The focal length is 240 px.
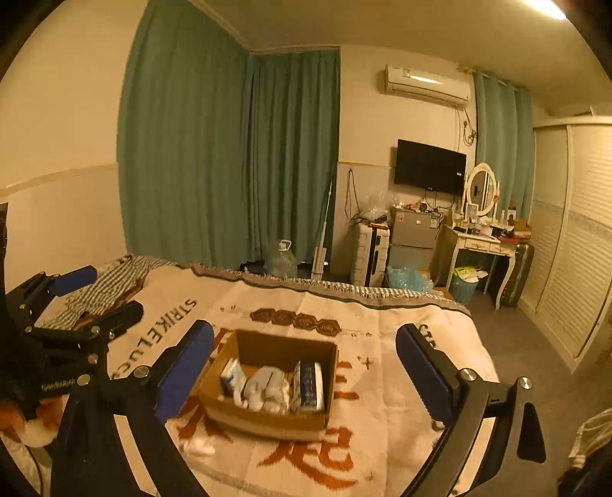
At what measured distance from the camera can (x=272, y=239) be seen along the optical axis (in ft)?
8.24

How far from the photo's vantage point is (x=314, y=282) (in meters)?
0.83

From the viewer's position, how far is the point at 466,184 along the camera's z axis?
1.80 meters

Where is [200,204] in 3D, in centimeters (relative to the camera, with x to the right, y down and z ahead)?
(-77.8, -38.6, 160.1)

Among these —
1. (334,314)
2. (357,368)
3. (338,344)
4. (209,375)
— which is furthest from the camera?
(334,314)

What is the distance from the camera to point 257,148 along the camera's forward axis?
7.190 feet

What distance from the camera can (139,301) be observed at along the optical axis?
0.57m

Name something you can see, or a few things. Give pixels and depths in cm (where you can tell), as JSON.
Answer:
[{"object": "small fridge", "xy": [415, 237], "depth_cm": 182.6}, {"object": "blanket", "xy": [383, 325], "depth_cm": 62.9}, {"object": "wardrobe", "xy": [574, 229]}, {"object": "suitcase", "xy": [371, 256], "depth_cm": 190.5}, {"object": "water jug", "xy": [283, 260]}, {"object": "dressing table", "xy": [482, 245], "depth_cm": 163.0}]

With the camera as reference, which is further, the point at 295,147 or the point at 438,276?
the point at 295,147

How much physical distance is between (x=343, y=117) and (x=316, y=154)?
0.47 meters

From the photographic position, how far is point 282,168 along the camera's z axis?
2.26 meters

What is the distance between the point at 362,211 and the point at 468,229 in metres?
1.02

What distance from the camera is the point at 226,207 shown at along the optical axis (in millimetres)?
1976

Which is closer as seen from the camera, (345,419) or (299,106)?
(345,419)

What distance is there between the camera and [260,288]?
0.79 metres

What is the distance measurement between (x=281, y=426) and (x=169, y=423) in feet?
0.80

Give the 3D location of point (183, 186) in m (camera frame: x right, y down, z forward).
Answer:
(-0.815, -0.469, 1.382)

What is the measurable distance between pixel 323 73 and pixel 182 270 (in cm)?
223.8
